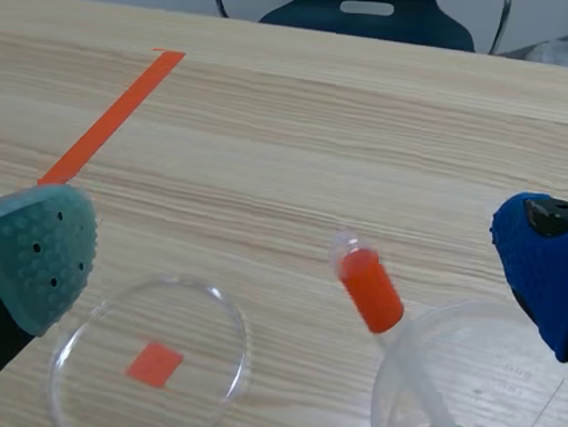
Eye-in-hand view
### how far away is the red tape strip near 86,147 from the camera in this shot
361 millimeters.

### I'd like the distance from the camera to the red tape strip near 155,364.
252 millimeters.

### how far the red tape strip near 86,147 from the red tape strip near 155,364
181 millimeters.

